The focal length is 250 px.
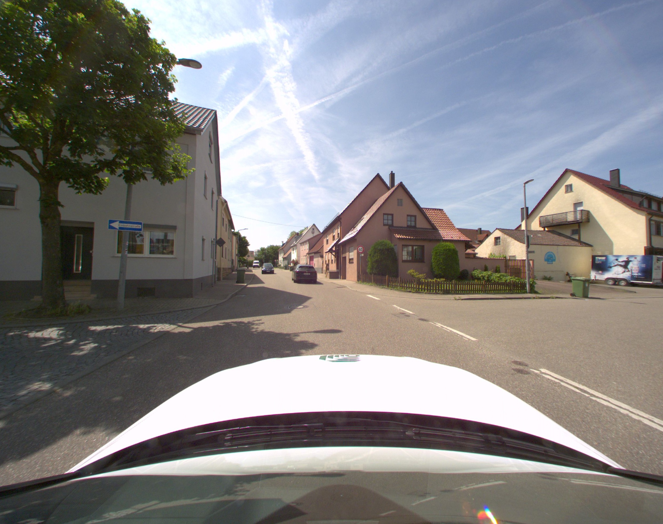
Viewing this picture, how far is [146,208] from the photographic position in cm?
942

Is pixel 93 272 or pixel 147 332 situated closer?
pixel 147 332

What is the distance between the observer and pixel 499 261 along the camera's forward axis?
21138 millimetres

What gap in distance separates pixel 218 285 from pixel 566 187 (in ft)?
118

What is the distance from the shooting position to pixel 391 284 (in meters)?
14.6

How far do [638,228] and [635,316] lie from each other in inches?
910

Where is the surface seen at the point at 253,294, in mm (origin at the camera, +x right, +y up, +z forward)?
(-4124, -1676, 12379)

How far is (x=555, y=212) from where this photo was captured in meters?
28.0

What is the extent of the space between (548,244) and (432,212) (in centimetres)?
1165

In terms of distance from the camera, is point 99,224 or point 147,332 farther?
point 99,224

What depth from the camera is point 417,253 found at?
19.8 m

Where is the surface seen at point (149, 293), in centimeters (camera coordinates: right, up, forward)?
(-711, -123, 946)

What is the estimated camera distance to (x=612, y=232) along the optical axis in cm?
2377

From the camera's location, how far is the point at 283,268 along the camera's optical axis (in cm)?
6754

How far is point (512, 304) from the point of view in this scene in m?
10.4

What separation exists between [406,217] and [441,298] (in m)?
10.7

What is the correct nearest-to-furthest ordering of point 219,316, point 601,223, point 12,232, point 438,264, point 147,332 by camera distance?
1. point 147,332
2. point 219,316
3. point 12,232
4. point 438,264
5. point 601,223

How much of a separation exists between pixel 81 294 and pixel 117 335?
5.48 metres

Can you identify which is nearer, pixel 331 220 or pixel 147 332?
pixel 147 332

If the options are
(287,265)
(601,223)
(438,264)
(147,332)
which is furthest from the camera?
(287,265)

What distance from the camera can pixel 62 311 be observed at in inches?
244

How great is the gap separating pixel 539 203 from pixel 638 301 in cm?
2079

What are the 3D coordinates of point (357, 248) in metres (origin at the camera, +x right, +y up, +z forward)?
(1.68, 0.92, 19.28)
